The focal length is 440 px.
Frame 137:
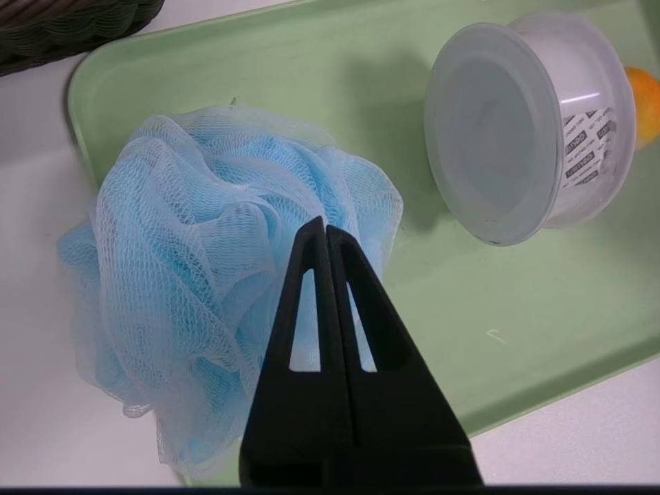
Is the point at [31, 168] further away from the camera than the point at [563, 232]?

no

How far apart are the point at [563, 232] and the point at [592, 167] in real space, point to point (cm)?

10.8cm

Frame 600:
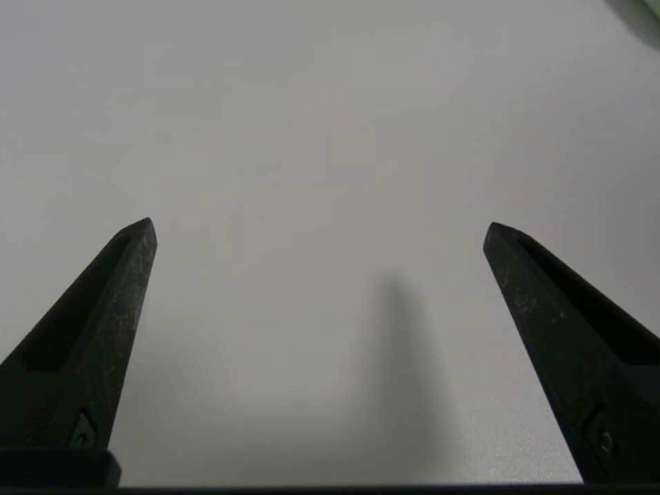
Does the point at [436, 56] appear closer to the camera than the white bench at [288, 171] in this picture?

no

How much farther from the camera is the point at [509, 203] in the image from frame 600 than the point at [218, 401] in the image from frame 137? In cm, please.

3.2cm

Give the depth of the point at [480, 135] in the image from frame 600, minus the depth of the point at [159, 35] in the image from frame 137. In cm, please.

-3.4cm

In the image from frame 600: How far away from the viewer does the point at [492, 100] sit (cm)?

21.4cm

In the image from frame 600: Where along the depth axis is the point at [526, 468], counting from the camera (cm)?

13.9cm

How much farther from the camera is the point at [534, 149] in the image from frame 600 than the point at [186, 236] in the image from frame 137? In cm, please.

6.0cm

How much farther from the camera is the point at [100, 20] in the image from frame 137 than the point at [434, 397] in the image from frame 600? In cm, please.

4.6cm

